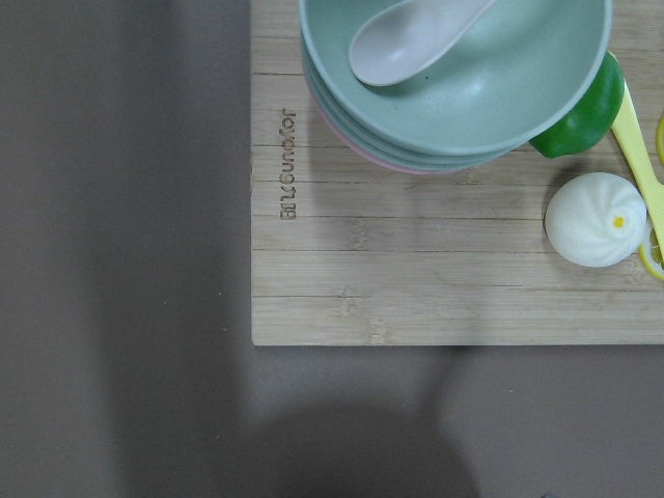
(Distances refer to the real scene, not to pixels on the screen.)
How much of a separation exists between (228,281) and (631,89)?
29.8 cm

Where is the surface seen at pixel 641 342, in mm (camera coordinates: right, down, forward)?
(212, 66, 328)

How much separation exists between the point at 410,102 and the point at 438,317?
14.6cm

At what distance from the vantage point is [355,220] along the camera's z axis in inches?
12.40

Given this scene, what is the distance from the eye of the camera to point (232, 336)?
330mm

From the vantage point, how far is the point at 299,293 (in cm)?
31.7

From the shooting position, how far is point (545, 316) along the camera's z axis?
1.066 ft

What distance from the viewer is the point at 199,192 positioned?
1.058 feet

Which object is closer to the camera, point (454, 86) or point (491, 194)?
point (454, 86)

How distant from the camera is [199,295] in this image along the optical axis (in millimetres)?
327

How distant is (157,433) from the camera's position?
1.091 ft

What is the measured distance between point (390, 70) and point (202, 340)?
21.3 cm

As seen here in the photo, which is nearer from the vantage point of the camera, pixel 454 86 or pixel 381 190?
pixel 454 86

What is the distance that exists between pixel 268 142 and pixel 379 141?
4.32 inches

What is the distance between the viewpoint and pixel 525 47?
0.243 m

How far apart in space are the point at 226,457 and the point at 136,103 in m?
0.249

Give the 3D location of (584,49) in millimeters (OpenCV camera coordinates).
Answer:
(113, -89, 215)

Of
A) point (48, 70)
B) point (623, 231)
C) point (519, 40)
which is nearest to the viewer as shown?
point (519, 40)

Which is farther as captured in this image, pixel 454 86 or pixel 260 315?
pixel 260 315

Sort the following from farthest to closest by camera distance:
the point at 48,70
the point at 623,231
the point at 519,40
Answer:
1. the point at 48,70
2. the point at 623,231
3. the point at 519,40

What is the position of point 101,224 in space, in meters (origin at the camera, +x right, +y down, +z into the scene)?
(-0.156, -0.015, 0.322)

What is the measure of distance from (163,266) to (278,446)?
0.488 feet

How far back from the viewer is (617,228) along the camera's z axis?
287mm
